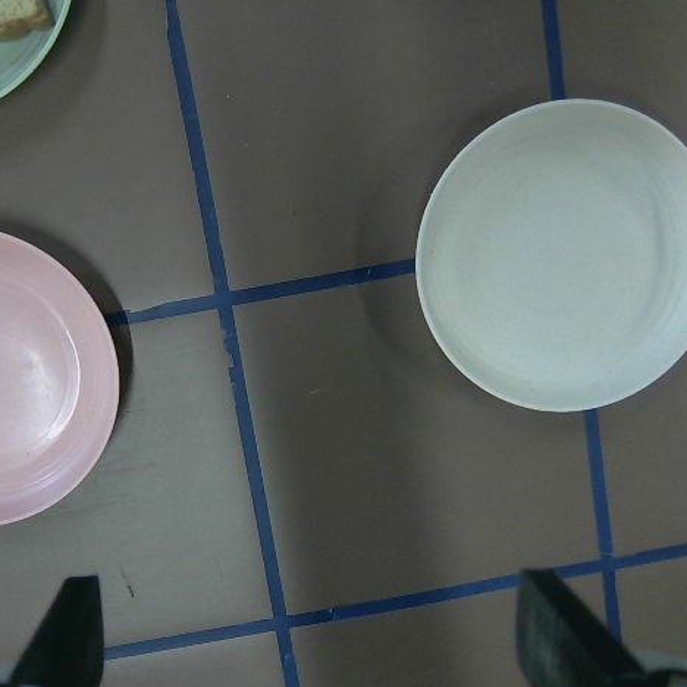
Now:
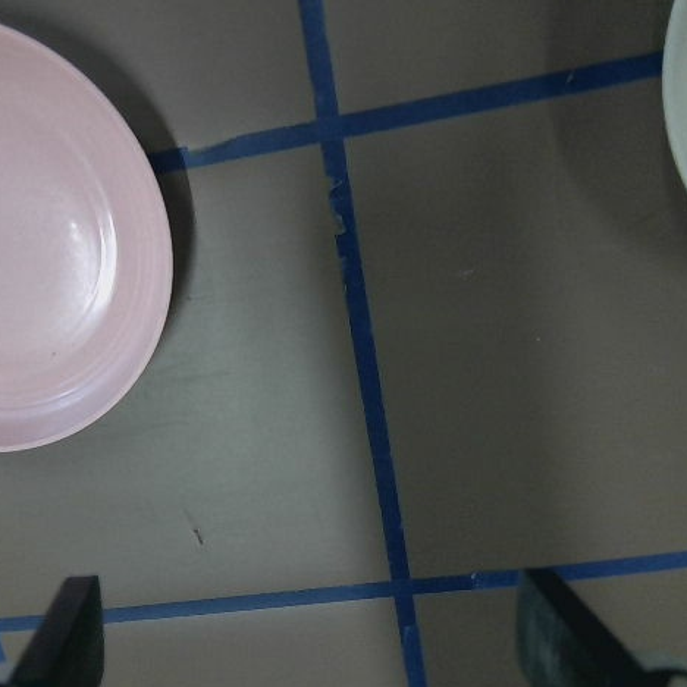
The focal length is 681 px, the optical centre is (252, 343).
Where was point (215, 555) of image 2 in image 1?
[143, 605]
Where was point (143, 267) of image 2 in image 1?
[96, 390]
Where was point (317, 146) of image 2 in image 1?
[215, 310]
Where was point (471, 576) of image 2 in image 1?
[330, 610]
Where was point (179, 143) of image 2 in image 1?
[124, 307]
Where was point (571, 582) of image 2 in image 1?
[401, 611]
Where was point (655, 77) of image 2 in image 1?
[417, 273]
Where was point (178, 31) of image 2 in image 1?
[125, 239]
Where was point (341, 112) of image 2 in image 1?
[231, 289]
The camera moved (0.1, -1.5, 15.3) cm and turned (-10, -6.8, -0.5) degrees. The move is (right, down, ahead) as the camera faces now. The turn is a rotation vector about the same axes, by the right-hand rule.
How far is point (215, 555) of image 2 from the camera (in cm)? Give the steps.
In image 1: (143, 605)
Lens distortion: small
With the camera's turn undone = (143, 605) rotated by (10, 6.8, 0.5) degrees = (227, 473)
Disparity in y = 473 - 555 = -82 px
Pixels from centre = 473 - 343 = 130 px
Depth = (focal length × move down - pixels from centre × move ahead) / disparity = (681 × (-1.5) - 130 × 15.3) / (-82) = (-1021.5 - 1989) / (-82) = -3010.5 / (-82) = 36.7 cm
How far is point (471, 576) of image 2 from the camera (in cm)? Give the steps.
In image 1: (330, 610)
Lens distortion: small
With the camera's turn undone = (330, 610) rotated by (10, 6.8, 0.5) degrees = (406, 485)
Disparity in y = 485 - 576 = -91 px
Pixels from centre = 485 - 343 = 142 px
Depth = (focal length × move down - pixels from centre × move ahead) / disparity = (681 × (-1.5) - 142 × 15.3) / (-91) = (-1021.5 - 2172.6) / (-91) = -3194.1 / (-91) = 35.1 cm
